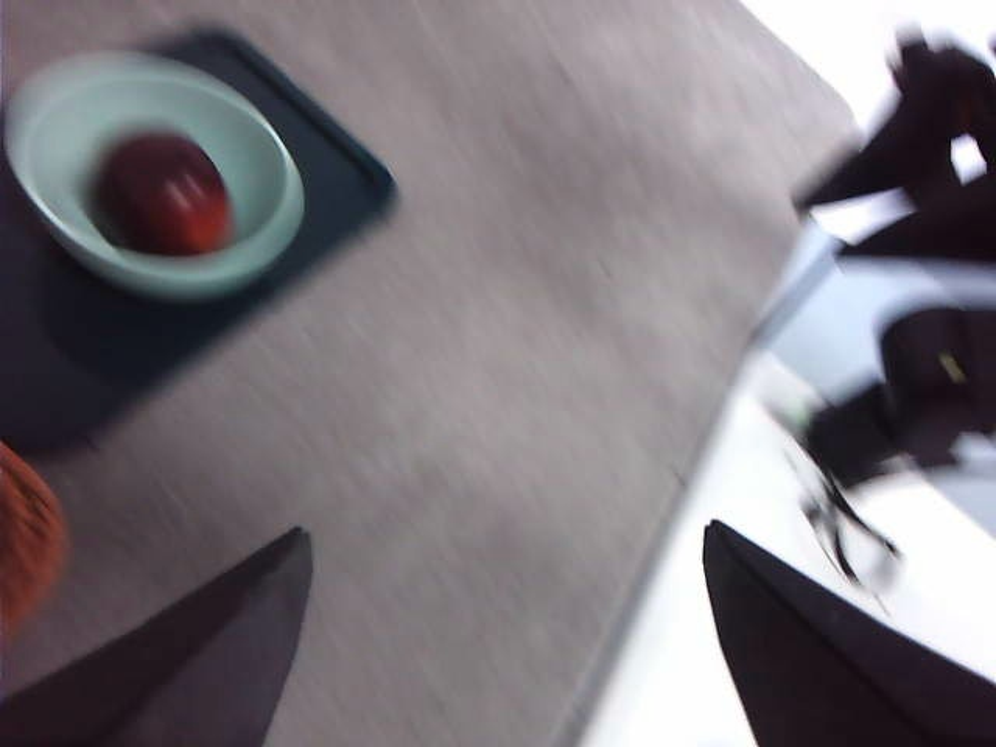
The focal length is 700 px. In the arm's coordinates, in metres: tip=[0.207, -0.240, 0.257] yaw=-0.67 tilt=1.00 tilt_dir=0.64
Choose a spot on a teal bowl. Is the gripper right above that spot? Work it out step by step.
Teal bowl: pixel (84, 101)
Spot straight below the gripper: (313, 733)
Gap right in the picture ≈ -0.159 m
Gap up in the picture ≈ 0.264 m
Picture right, in the arm's axes = (cos(yaw), sin(yaw)) = (cos(-0.67), sin(-0.67)) = (0.784, -0.621)
Picture up, in the arm's axes = (-sin(yaw), cos(yaw)) = (0.621, 0.784)
Move = gap right × picture right + gap up × picture up = -0.159 × (0.784, -0.621) + 0.264 × (0.621, 0.784) = (0.039, 0.306) m
Goal = tip + move = (0.207, -0.240) + (0.039, 0.306) = (0.246, 0.066) m
Distance to move = √(0.039² + 0.306²) = 0.308 m
Lined up (within 0.02 m)? 0.308 ≥ 0.02, so no
